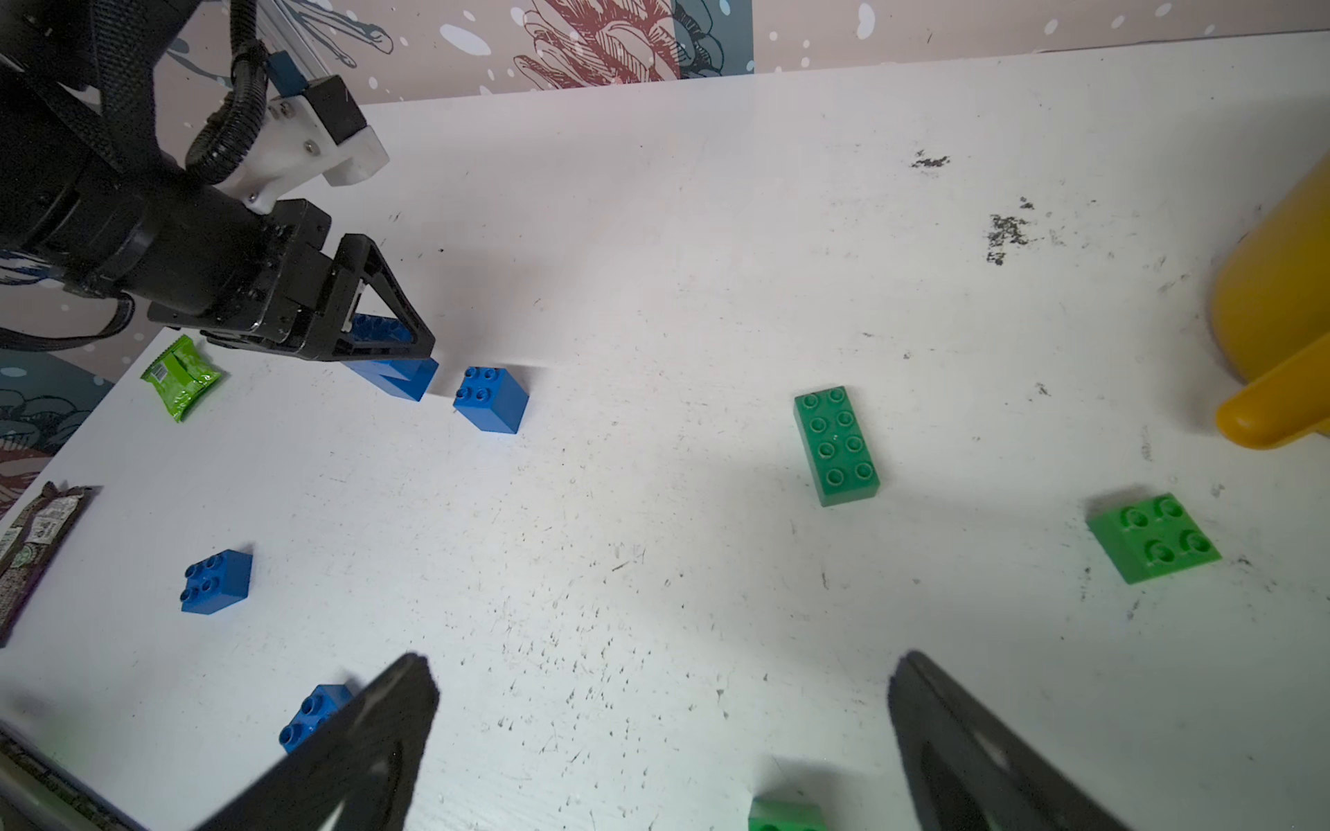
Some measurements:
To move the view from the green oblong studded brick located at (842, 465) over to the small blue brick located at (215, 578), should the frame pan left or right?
left

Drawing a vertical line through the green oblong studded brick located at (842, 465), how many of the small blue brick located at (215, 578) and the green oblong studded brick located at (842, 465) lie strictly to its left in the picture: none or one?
one

